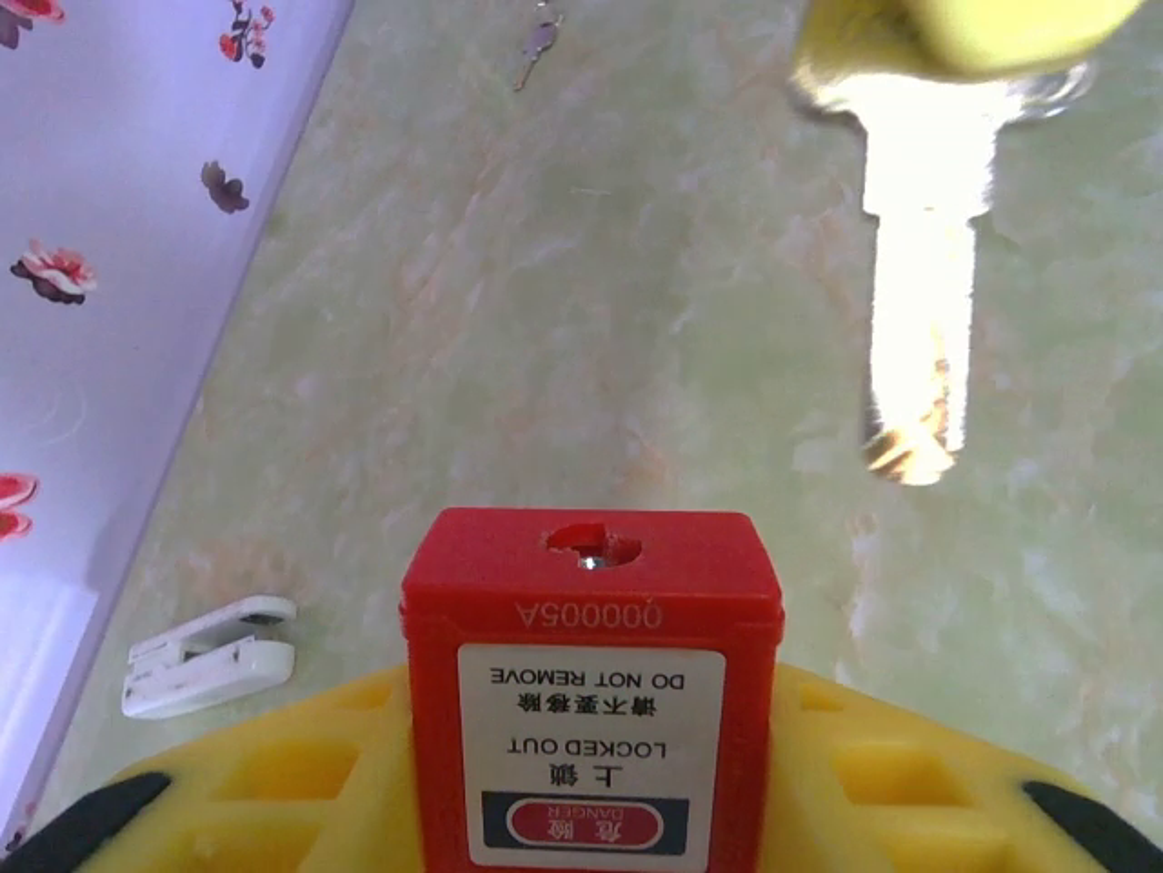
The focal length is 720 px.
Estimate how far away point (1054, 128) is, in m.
0.26
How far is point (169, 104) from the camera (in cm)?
53.1
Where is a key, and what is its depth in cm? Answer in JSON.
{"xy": [931, 122], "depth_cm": 6.2}
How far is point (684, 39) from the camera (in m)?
0.39
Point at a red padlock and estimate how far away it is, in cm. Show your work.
Pixel: (591, 650)
Endpoints: (411, 691), (769, 691)
Span in the image = 769 - 411 = 358 px
Physical span: about 3.6 cm
Distance = focal length * physical span / span in the image = 720 * 3.6 / 358 = 7.2 cm
